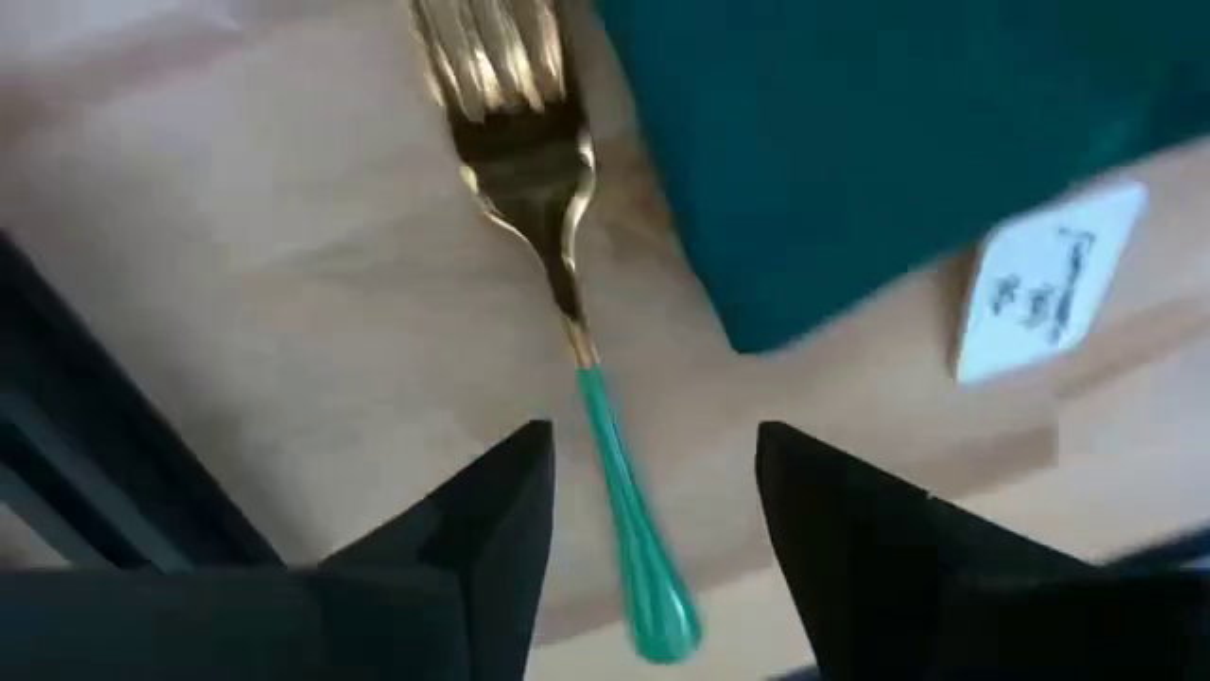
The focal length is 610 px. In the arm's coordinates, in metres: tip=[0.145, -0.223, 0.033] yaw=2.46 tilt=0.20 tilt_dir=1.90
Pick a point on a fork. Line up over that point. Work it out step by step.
Fork: pixel (551, 267)
Where the gripper would land: (616, 337)
Offset right in the picture ≈ -0.015 m
Offset up in the picture ≈ 0.021 m
Picture right, in the arm's axes = (cos(yaw), sin(yaw)) = (cos(2.46), sin(2.46)) = (-0.777, 0.630)
Picture up, in the arm's axes = (-sin(yaw), cos(yaw)) = (-0.630, -0.777)
Move = offset right × picture right + offset up × picture up = -0.015 × (-0.777, 0.630) + 0.021 × (-0.630, -0.777) = (-0.002, -0.026) m
New position = tip + move = (0.145, -0.223) + (-0.002, -0.026) = (0.143, -0.249) m
Length of the move = √((-0.002)² + (-0.026)²) = 0.026 m
Lined up to begin with (within 0.02 m)? 0.026 ≥ 0.02, so no
